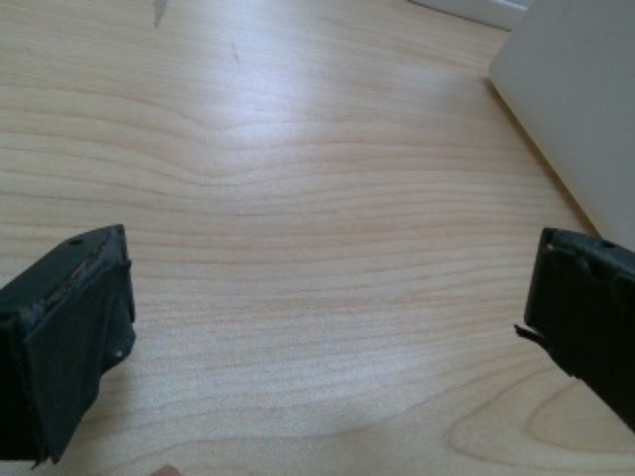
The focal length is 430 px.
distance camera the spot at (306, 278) 13.3 centimeters.
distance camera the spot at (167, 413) 9.6 centimeters.
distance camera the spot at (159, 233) 12.3 centimeters.
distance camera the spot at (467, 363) 13.7 centimeters.
